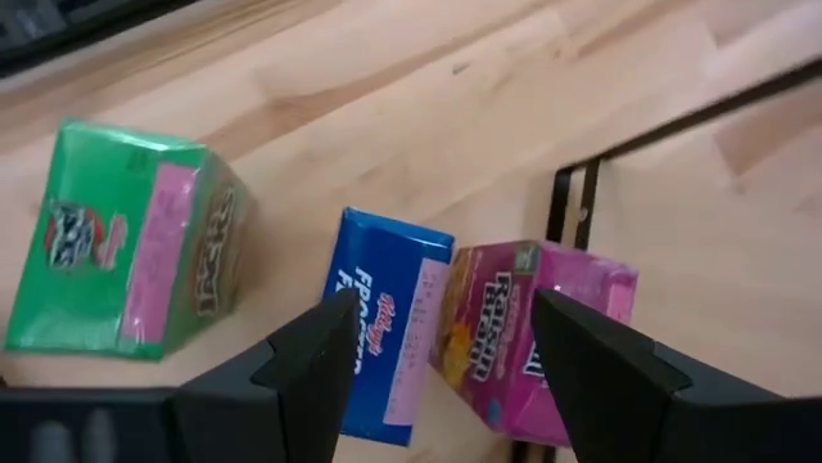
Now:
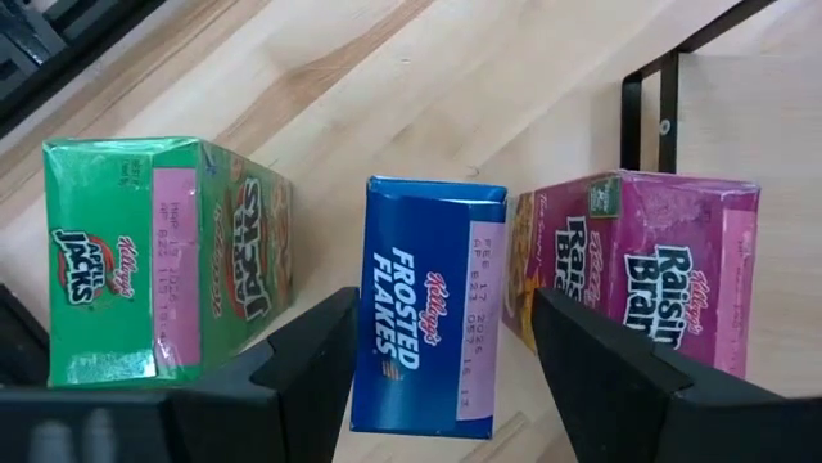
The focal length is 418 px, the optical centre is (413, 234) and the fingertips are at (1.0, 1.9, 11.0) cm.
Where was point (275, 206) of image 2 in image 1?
[241, 217]
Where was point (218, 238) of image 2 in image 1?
[199, 234]
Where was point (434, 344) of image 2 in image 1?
[376, 354]
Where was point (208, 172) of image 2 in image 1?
[206, 176]
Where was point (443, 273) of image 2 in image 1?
[394, 295]
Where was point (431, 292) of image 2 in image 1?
[381, 310]
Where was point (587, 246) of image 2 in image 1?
[509, 297]
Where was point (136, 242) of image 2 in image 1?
[129, 222]
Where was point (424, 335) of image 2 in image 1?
[369, 345]
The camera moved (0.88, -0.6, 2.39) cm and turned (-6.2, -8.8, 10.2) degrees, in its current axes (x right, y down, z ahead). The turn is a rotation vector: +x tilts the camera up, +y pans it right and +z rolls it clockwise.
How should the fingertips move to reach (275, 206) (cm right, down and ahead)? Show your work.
Match in image 1: (241, 217)
Lens distortion: small
With the camera's turn undone = (241, 217) rotated by (6.2, 8.8, -10.2) degrees = (307, 197)
Parallax in x = 307 - 275 = 32 px
Pixels from centre = 307 - 413 = -106 px
Depth = (focal length · move right - pixels from centre · move ahead) / parallax = (418 · 0.88 - (-106) · 2.39) / 32 = (367.84 - (-253.34)) / 32 = 621.18 / 32 = 19.4 cm
Right of the camera = (x - centre x) · depth / focal length = (275 - 413) · 19.4 / 418 = -6.4 cm
Down from the camera = (y - centre y) · depth / focal length = (206 - 234) · 19.4 / 418 = -1.3 cm
From the fingertips = (right, down, depth) - fingertips = (-6.4, -1.3, 19.4) - (1.0, 1.9, 11.0) = (-7.4, -3.2, 8.4) cm
If I closed now, would that point be between the fingertips? no
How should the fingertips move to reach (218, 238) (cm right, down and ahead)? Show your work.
Match in image 1: (199, 234)
Lens distortion: small
With the camera's turn undone = (199, 234) rotated by (6.2, 8.8, -10.2) degrees = (273, 220)
Parallax in x = 273 - 218 = 55 px
Pixels from centre = 273 - 413 = -140 px
Depth = (focal length · move right - pixels from centre · move ahead) / parallax = (418 · 0.88 - (-140) · 2.39) / 55 = (367.84 - (-334.6)) / 55 = 702.44 / 55 = 12.8 cm
Right of the camera = (x - centre x) · depth / focal length = (218 - 413) · 12.8 / 418 = -6.0 cm
Down from the camera = (y - centre y) · depth / focal length = (238 - 234) · 12.8 / 418 = 0.1 cm
From the fingertips = (right, down, depth) - fingertips = (-6.0, 0.1, 12.8) - (1.0, 1.9, 11.0) = (-7.0, -1.8, 1.8) cm
If I closed now, would that point be between the fingertips? no
